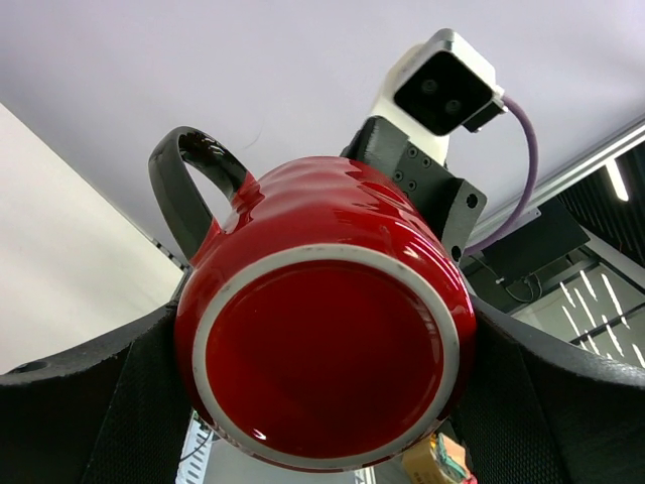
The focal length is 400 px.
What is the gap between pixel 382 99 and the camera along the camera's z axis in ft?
0.760

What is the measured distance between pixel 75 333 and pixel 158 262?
22.6 cm

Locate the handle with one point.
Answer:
(182, 187)

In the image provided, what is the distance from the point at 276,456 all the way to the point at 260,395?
0.018 m

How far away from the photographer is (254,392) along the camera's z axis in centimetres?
10.7

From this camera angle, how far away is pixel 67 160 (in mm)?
690

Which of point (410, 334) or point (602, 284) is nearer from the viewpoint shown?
point (410, 334)

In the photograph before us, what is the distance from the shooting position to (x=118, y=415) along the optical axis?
0.280 feet

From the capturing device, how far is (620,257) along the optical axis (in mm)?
4254

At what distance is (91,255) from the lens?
1.826 feet

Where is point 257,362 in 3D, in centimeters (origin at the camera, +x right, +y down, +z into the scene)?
(-1.9, 3.2, 10.5)

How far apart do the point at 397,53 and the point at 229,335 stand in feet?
2.174

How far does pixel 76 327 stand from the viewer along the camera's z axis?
1.545 feet

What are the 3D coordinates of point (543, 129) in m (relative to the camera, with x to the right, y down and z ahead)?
(0.406, -0.215, 0.738)

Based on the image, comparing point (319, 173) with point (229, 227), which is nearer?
point (229, 227)

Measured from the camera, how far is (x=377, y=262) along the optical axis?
93 mm

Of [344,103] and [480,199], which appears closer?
[480,199]

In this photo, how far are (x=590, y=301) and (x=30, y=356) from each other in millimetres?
5292
